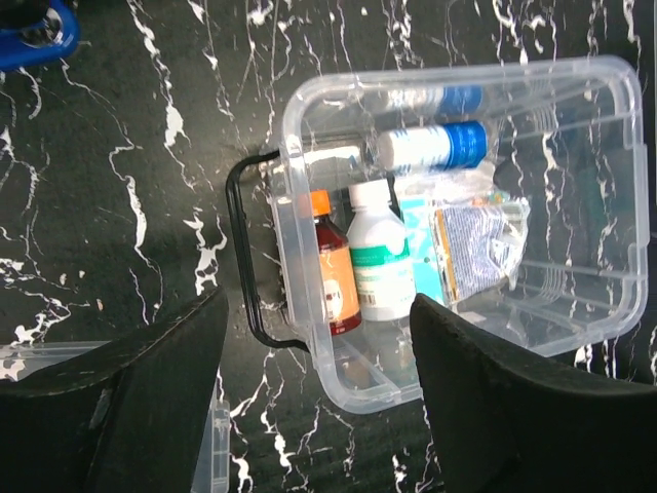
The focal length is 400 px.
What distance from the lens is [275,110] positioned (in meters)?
0.295

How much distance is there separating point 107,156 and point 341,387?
0.700 feet

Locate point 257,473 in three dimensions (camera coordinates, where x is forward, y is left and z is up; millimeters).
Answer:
(318, 51, -179)

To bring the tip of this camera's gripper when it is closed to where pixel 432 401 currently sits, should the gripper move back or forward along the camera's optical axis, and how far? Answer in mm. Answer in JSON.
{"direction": "back", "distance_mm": 33}

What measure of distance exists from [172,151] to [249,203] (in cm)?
6.4

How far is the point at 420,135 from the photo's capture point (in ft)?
0.959

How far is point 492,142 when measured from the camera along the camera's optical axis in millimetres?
344

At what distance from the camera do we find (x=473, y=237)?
0.301 metres

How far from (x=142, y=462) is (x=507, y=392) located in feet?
0.238

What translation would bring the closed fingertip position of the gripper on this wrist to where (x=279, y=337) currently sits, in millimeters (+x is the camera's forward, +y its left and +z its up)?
(163, 30, -49)

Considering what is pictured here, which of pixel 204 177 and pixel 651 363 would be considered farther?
pixel 651 363

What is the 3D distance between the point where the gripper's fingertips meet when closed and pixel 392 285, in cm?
14.5

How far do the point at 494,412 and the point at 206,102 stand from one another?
0.889 feet

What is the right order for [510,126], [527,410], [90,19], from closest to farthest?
1. [527,410]
2. [90,19]
3. [510,126]

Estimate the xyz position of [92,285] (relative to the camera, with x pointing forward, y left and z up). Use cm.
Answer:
(27.3, 15.6, -2.4)

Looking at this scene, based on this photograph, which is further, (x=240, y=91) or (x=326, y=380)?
(x=240, y=91)

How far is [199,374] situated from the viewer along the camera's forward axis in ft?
0.385

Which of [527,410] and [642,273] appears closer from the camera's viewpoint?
[527,410]

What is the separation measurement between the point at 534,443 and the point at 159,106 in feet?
0.940

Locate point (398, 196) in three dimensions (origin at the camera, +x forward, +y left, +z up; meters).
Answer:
(0.315, -0.061, 0.041)

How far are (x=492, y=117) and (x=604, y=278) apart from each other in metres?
0.149

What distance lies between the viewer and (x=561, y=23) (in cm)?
35.6

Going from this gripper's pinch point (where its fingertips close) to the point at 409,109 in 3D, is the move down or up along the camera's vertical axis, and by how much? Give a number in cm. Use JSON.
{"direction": "up", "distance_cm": 9.5}

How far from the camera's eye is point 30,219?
0.259 m

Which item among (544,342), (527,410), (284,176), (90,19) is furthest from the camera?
(90,19)

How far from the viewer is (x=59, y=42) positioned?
248mm

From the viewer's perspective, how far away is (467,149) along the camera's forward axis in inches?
11.92
